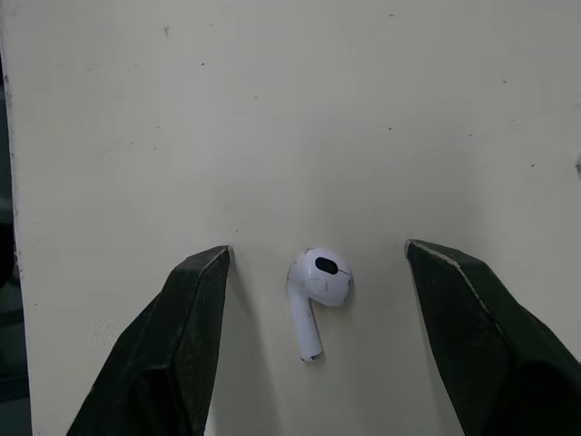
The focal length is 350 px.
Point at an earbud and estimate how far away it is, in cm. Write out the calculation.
Location: (318, 290)
Edges: (296, 332), (332, 251)
Apparent size = √((332 − 296)² + (332 − 251)²) = 89 px
Actual size ≈ 2.5 cm
Distance from the camera = focal length × actual size ÷ apparent size = 350 × 2.5 ÷ 89 = 9.8 cm
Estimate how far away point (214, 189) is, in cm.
10.5
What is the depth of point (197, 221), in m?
0.104
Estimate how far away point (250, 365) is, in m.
0.102
